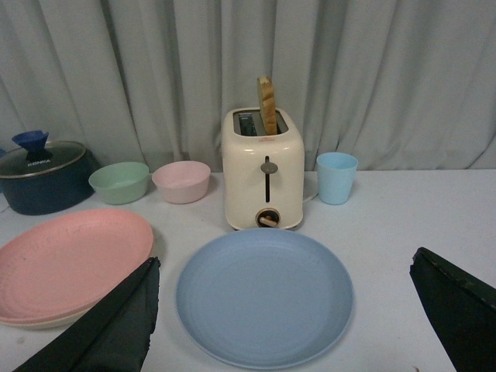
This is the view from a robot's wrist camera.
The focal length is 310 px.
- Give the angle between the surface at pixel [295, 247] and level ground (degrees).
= 32
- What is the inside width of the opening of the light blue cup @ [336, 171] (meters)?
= 0.07
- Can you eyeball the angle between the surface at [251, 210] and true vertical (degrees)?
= 5
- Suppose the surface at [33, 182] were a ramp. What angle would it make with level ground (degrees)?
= 87
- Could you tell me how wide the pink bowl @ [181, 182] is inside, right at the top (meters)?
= 0.11
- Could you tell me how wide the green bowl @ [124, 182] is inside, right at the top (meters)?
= 0.10
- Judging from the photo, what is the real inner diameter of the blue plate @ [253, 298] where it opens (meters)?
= 0.21
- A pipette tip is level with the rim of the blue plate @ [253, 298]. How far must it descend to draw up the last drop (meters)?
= 0.02
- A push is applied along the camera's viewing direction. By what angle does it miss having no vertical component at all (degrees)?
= 30
